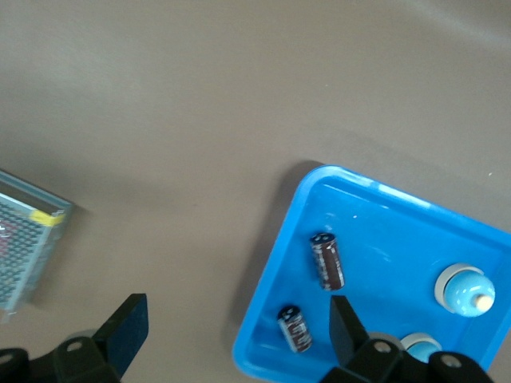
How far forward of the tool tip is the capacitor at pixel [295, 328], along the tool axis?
About 183 mm, forward only.
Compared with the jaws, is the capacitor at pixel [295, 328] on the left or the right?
Pretty sure it's right.
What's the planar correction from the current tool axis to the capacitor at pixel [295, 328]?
The gripper should go 53 mm right and 109 mm down.
